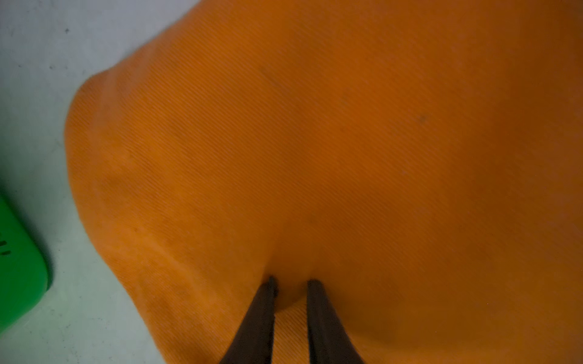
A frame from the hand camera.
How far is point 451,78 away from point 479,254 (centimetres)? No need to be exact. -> 6 centimetres.
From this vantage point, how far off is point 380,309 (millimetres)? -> 87 millimetres.
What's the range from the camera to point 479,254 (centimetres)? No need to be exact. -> 8 centimetres.
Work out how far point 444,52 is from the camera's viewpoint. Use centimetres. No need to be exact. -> 7 centimetres.
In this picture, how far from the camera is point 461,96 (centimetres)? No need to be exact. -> 7 centimetres.
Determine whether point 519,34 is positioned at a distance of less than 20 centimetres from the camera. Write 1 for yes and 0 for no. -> 1
